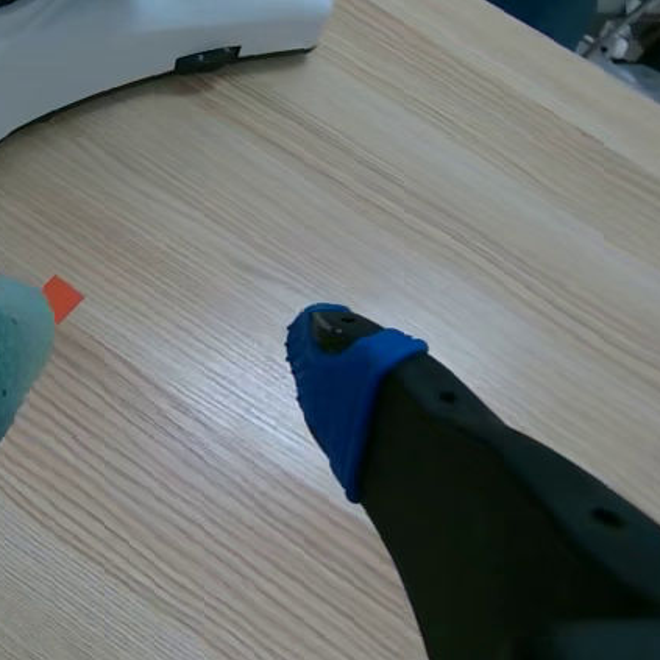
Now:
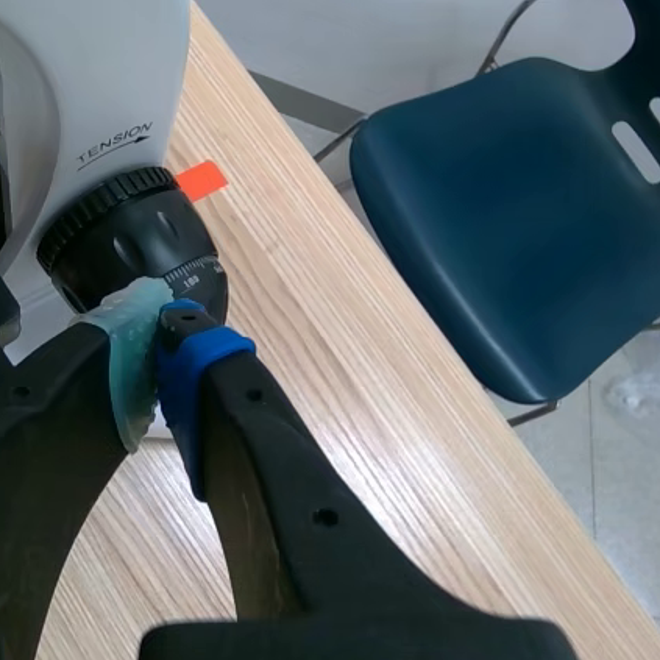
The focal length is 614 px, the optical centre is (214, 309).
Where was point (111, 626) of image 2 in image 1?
[295, 186]
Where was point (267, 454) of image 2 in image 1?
on the gripper
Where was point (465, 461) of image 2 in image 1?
[491, 43]
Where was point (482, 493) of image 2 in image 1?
[514, 60]
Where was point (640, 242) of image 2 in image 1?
out of view
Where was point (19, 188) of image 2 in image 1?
out of view
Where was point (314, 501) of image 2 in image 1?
on the gripper
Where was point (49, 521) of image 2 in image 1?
on the gripper
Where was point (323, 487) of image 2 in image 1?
on the gripper
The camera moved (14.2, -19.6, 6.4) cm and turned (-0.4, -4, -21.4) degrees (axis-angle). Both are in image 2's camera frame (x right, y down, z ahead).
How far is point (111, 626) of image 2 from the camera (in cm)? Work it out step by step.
Same point in image 1: (295, 186)
Lens distortion: small
Corrected for the turn = (295, 186) rotated by (0.4, 4, 21.4) degrees = (379, 227)
Disparity in y = 227 - 626 = -399 px
Pixels from centre = 227 - 309 = -82 px
Depth = (focal length * move down - pixels from centre * move ahead) / disparity = (614 * (-19.6) - (-82) * 6.4) / (-399) = (-12034.4 - (-524.8)) / (-399) = -11509.6 / (-399) = 28.8 cm
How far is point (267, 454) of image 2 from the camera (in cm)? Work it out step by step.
Same point in image 1: it moves with the camera, so can't triangulate
Estimated depth ≈ 7.7 cm
